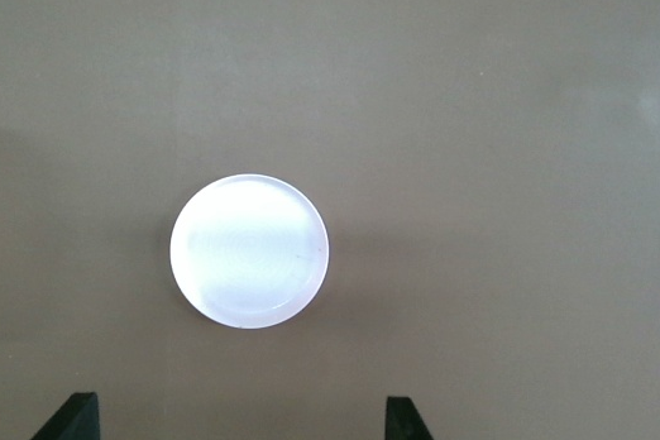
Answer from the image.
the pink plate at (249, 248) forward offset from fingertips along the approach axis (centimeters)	42.5
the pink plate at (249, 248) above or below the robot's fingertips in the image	above
